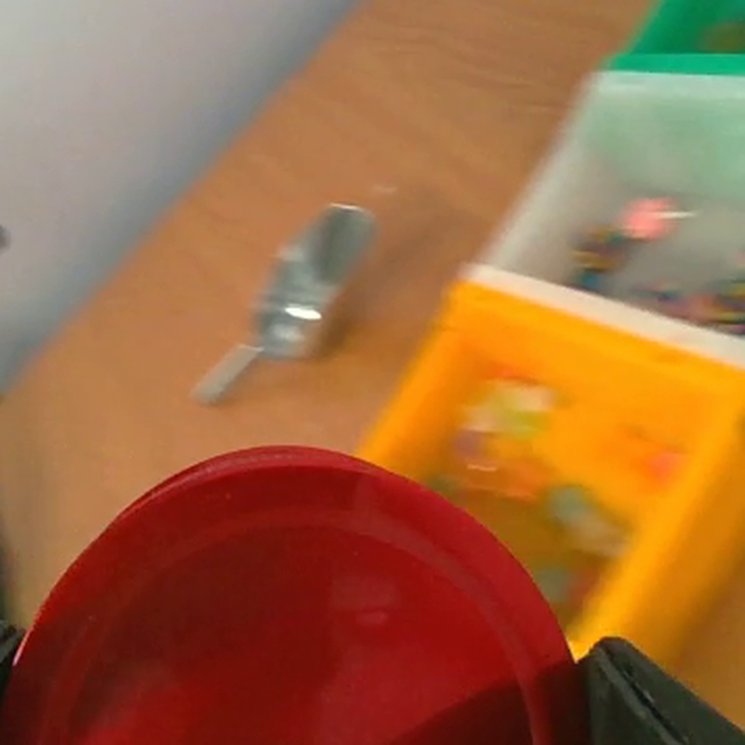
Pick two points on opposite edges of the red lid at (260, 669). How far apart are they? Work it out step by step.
Actual span ≈ 5.8 cm
Edges: (15, 669), (573, 669)
Apparent span = 573 - 15 = 558 px
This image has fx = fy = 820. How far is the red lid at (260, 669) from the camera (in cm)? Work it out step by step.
Distance from the camera = focal length · actual span / apparent span = 820 · 5.8 / 558 = 8.5 cm
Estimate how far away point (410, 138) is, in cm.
58.1
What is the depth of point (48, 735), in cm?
8.2
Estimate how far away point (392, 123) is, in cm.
60.4
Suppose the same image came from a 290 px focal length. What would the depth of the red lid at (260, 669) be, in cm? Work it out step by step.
Distance from the camera = focal length · actual span / apparent span = 290 · 5.8 / 558 = 3.0 cm
